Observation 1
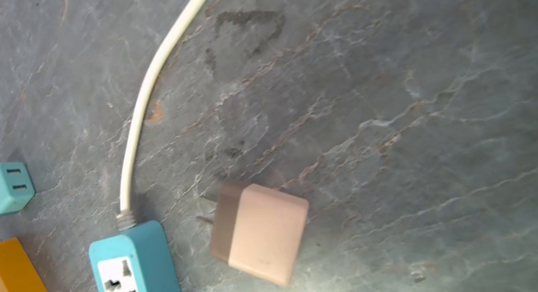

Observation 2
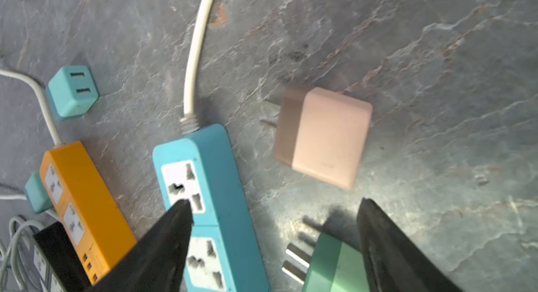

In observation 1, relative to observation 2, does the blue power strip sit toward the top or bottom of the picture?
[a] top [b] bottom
[b]
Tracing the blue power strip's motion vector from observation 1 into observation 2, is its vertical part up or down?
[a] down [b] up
[b]
